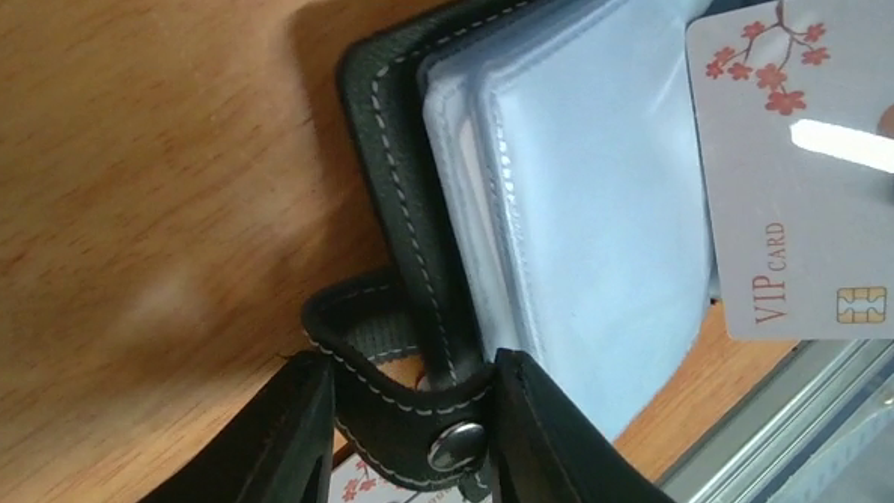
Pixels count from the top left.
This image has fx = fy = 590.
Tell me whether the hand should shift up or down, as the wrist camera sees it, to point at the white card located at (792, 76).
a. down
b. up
b
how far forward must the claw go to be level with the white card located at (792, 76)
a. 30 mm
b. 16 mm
a
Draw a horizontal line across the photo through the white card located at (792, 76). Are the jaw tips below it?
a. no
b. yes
b
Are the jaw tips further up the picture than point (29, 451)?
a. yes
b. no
a
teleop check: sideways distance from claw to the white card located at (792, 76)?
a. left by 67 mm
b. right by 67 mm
b
